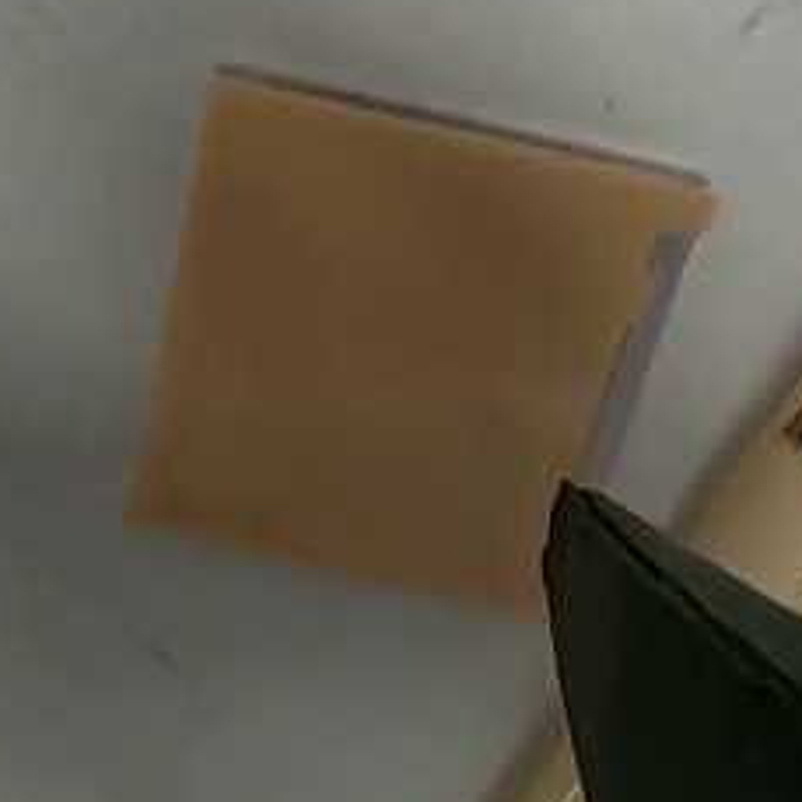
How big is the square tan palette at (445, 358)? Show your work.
True span ≈ 6.2 cm
Edge pixels: (172, 297), (602, 393)
Apparent span = √((602 - 172)² + (393 - 297)²) = 441 px
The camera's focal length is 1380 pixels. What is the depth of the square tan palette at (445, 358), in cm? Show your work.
Depth = focal length × true span / apparent span = 1380 × 6.2 / 441 = 19.4 cm
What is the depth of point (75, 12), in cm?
18.5
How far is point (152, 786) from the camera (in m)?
0.23
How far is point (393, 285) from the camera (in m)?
0.19
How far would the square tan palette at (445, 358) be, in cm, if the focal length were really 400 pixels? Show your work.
Depth = focal length × true span / apparent span = 400 × 6.2 / 441 = 5.6 cm
